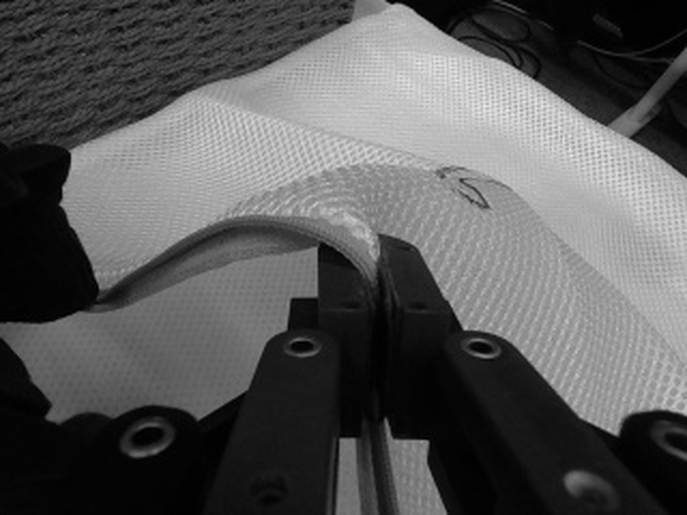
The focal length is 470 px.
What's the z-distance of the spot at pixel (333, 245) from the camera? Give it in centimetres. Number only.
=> 11.0
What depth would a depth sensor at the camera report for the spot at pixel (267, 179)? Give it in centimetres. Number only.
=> 28.0
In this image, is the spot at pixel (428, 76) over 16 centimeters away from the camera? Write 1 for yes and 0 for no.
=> 1
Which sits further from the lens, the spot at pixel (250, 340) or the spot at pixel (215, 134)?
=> spot at pixel (215, 134)
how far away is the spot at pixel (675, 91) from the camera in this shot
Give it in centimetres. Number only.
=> 159.0
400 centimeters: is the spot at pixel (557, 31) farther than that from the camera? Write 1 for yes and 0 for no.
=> 0
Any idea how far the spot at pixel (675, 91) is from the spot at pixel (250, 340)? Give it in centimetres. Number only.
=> 187.6
